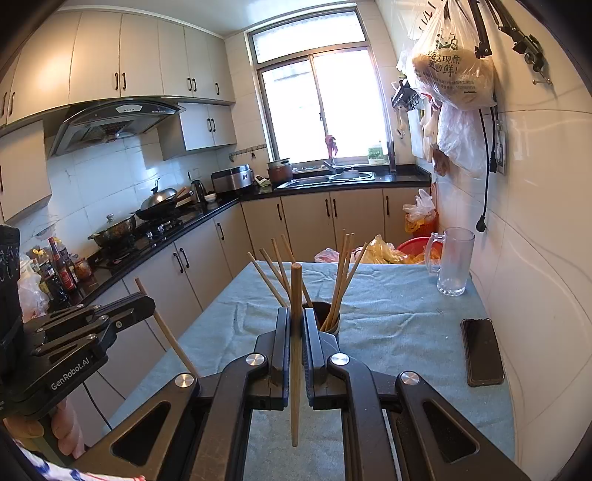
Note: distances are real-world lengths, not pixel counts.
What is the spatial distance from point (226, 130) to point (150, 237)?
1373mm

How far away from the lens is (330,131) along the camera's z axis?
1.86 metres

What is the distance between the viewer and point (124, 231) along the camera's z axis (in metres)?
1.00

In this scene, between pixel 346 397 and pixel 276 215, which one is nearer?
pixel 346 397

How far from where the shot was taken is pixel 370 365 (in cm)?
35.3

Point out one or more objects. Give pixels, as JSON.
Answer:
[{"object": "black phone", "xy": [483, 351]}, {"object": "glass mug", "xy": [453, 261]}]

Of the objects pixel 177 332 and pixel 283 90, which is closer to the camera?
pixel 177 332

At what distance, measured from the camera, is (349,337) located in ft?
1.38

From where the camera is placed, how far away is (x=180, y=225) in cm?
132.3

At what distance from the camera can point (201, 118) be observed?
156.0cm

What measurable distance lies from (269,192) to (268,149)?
0.66 meters

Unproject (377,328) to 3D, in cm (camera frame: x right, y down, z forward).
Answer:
(17.5, 14.9, 42.7)

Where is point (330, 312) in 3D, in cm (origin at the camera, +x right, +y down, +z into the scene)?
(6.1, 8.9, 34.6)

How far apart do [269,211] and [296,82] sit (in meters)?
1.35

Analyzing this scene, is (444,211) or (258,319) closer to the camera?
(258,319)

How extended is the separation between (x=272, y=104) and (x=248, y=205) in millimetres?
1132

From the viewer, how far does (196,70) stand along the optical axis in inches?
50.67

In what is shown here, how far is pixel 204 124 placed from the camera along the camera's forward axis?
1.61 meters
